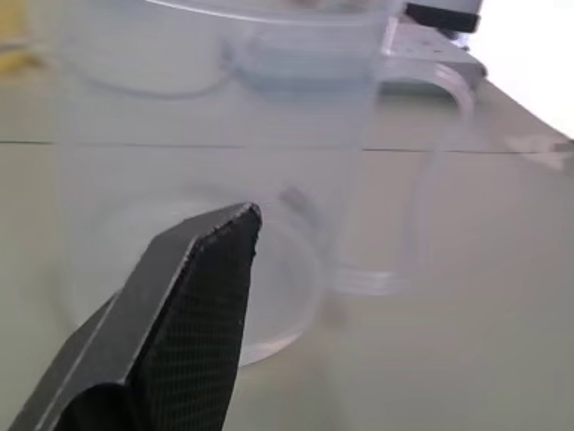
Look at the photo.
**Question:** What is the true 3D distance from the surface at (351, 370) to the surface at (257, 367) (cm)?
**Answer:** I get 2.8 cm.

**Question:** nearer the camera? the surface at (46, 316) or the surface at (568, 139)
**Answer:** It's the surface at (46, 316).

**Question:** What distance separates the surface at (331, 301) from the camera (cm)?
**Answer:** The camera is 19.9 cm from the surface at (331, 301).

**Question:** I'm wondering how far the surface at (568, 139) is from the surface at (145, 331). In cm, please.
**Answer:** About 43.9 cm.

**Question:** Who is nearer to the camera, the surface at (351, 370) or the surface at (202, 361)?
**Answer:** The surface at (202, 361), I think.

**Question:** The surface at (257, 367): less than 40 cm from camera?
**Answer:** Yep

